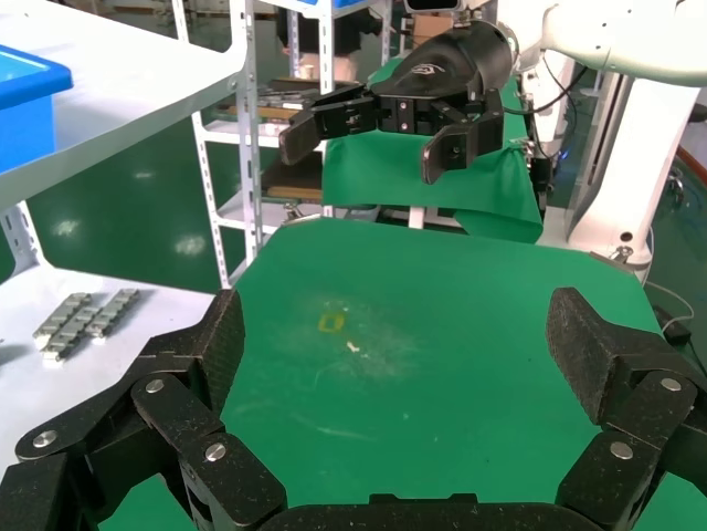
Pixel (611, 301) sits 80.1 cm from the camera.
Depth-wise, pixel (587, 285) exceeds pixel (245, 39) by 15.1 cm.
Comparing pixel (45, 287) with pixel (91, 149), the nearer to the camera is pixel (91, 149).
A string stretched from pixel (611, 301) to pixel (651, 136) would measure 168.9 cm.
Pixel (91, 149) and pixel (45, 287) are 45.4 cm apart.
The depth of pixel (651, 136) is 209.7 cm.
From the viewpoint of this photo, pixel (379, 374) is 63.9 cm away.
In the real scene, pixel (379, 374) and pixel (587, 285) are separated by 43.8 cm, point to point.
